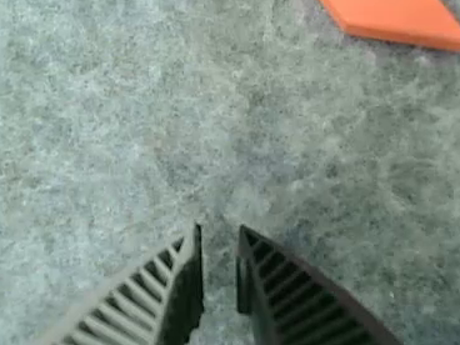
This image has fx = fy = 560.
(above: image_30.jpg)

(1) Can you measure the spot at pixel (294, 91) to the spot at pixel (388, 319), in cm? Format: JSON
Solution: {"value_cm": 6.4}
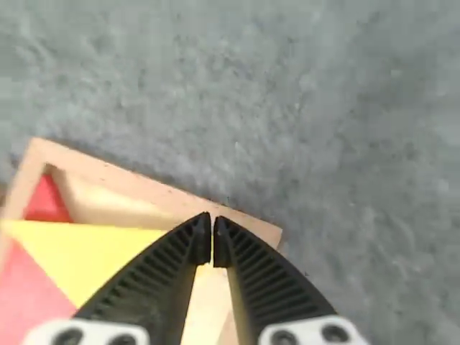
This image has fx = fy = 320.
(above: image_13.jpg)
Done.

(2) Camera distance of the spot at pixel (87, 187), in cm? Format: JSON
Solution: {"value_cm": 14.9}
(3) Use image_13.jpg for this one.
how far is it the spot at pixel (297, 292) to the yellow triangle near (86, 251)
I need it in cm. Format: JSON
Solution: {"value_cm": 9.7}
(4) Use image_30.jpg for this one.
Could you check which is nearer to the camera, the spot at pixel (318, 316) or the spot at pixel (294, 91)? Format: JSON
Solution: {"value": "spot at pixel (318, 316)"}
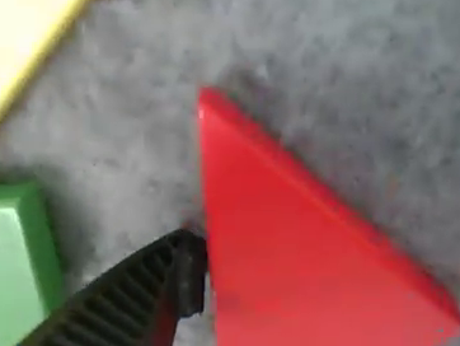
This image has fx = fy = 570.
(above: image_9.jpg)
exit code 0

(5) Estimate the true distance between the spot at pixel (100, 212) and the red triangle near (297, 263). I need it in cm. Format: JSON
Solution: {"value_cm": 3.8}
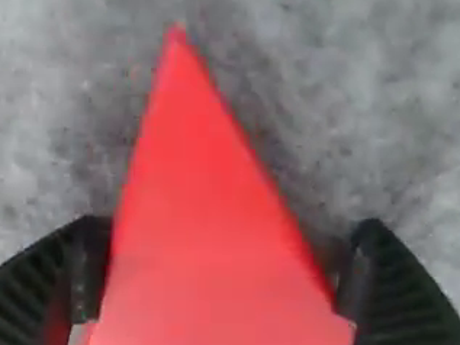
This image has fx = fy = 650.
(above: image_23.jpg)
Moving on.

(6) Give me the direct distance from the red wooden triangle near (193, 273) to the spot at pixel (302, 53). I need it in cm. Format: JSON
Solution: {"value_cm": 4.1}
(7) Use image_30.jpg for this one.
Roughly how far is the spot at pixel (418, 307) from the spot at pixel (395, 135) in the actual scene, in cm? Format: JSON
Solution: {"value_cm": 4.4}
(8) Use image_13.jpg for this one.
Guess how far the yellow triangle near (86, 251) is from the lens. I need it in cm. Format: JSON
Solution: {"value_cm": 14.1}
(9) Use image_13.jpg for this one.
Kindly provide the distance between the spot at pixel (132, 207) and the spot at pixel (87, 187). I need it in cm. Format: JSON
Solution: {"value_cm": 2.3}
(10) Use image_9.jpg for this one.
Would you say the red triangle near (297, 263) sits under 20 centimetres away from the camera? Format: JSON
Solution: {"value": true}
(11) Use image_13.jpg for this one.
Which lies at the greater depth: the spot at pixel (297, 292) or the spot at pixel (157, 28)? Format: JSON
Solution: {"value": "spot at pixel (157, 28)"}
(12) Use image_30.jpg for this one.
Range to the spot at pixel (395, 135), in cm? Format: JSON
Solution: {"value_cm": 14.7}
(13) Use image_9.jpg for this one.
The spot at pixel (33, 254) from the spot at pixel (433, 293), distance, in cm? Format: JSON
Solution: {"value_cm": 7.4}
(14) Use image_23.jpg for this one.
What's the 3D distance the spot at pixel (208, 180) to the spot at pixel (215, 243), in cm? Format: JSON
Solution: {"value_cm": 1.2}
